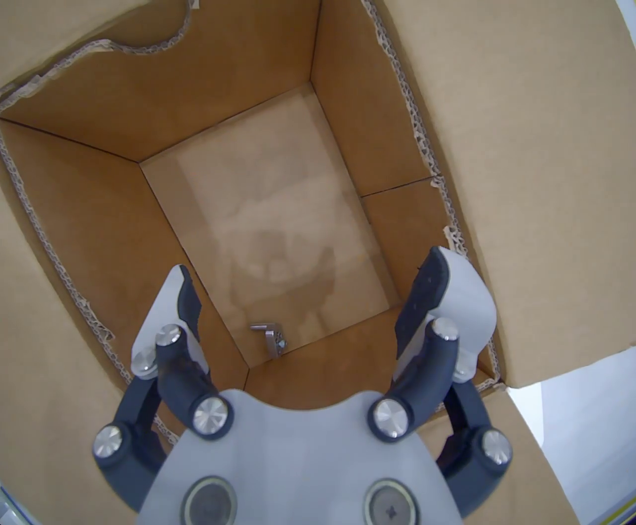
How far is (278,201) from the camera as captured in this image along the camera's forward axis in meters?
0.279

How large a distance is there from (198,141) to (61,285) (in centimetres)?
19.6

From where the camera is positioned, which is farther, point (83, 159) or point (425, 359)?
point (83, 159)

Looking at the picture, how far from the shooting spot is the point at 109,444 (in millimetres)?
60

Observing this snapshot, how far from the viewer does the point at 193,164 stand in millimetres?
267

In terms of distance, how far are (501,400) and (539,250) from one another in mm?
106

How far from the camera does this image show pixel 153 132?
0.225m

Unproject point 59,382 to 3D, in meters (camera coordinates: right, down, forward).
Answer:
(-0.158, 0.082, 0.134)

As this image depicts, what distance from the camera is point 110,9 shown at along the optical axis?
0.364 feet

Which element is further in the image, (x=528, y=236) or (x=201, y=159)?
(x=201, y=159)

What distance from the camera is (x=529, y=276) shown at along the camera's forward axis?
13.5 cm

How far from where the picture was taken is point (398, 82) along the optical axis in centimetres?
12.7

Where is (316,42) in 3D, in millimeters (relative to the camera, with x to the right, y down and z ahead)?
(4, -182, 199)

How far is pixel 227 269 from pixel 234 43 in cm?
21.8

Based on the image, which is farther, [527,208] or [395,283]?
[395,283]

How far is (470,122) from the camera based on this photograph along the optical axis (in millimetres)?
121

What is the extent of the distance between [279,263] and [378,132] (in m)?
0.179
